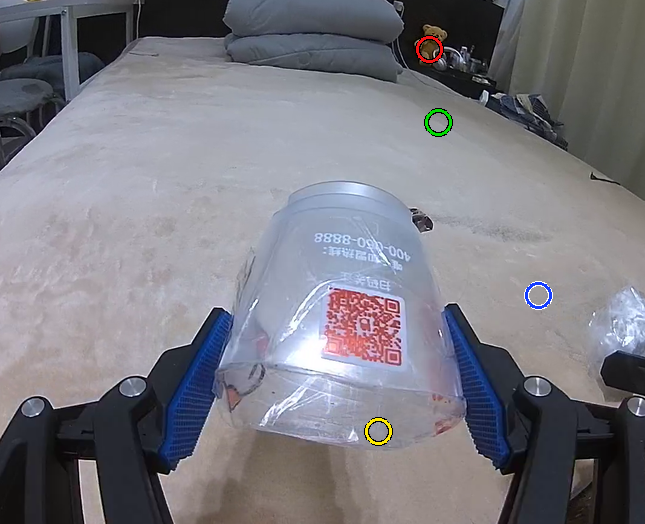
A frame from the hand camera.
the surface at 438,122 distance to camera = 838 mm
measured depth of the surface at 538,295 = 346 mm
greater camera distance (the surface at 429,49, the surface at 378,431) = The surface at 429,49
